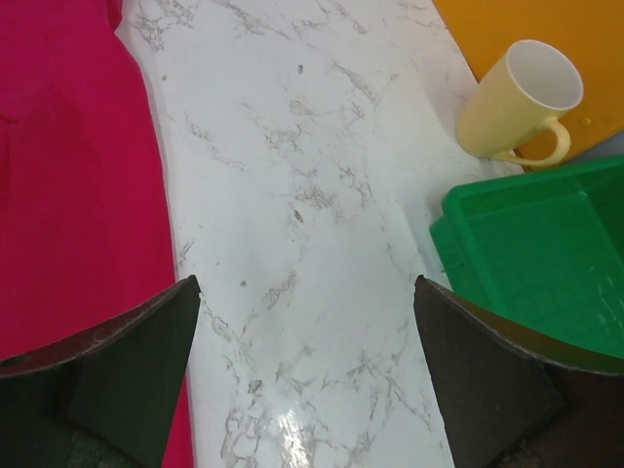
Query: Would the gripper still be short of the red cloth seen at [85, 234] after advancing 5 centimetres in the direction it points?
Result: Yes.
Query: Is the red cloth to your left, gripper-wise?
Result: Yes.
